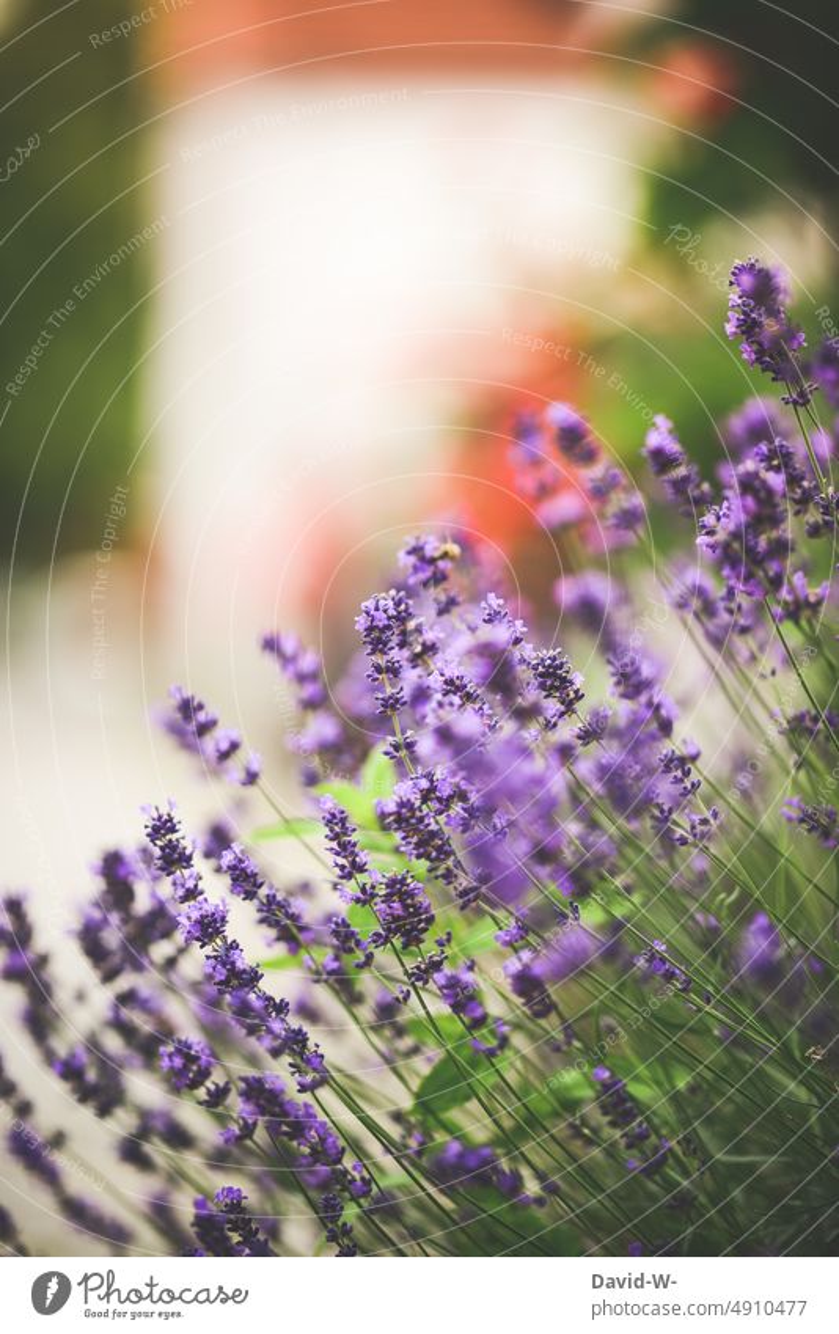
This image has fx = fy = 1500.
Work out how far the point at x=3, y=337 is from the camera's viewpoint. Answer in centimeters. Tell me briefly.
About 70.6 centimetres from the camera.

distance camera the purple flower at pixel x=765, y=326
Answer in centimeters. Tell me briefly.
49.0 centimetres or so.

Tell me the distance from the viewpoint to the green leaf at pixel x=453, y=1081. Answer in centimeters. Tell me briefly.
Depth: 52.3 centimetres.

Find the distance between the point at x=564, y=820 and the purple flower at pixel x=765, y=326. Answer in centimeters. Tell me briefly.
Straight line: 18.2 centimetres.

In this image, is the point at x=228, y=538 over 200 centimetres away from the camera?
no

